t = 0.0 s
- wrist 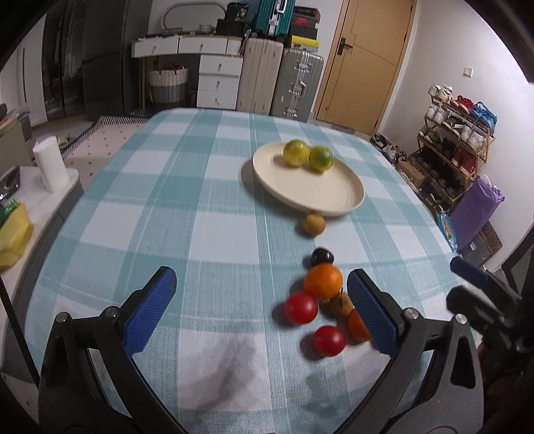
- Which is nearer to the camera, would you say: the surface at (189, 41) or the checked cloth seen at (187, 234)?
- the checked cloth seen at (187, 234)
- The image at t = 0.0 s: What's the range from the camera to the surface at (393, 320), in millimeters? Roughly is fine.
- around 61 mm
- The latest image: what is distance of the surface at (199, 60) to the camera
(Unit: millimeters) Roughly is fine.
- around 1416 mm
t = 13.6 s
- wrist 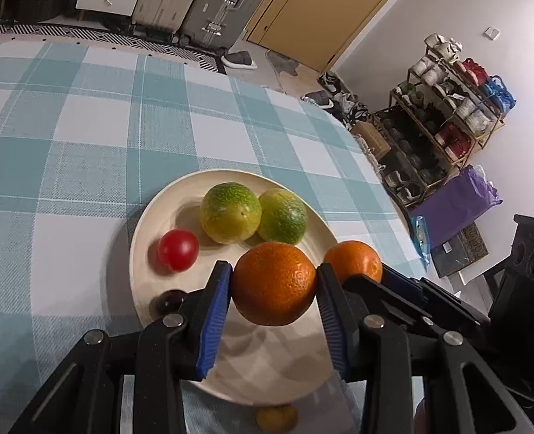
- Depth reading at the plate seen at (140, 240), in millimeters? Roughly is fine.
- around 187 mm
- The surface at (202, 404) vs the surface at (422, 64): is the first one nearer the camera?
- yes
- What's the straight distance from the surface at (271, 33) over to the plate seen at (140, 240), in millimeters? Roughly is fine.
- around 2652 mm
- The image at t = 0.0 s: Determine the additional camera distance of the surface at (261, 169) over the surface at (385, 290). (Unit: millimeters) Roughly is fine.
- around 137 mm
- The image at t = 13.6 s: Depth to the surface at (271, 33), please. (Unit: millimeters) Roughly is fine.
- around 2161 mm
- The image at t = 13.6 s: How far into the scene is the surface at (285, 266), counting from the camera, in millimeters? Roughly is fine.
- around 118 mm
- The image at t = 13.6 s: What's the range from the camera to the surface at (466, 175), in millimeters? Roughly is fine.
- around 1313 mm
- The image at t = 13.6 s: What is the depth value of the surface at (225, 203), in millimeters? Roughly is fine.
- around 214 mm
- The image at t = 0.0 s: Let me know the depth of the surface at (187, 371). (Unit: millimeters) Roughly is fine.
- around 137 mm
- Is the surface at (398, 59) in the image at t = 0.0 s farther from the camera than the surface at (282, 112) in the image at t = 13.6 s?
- yes
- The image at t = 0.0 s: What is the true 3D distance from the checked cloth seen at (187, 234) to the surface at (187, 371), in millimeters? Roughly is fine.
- around 170 mm
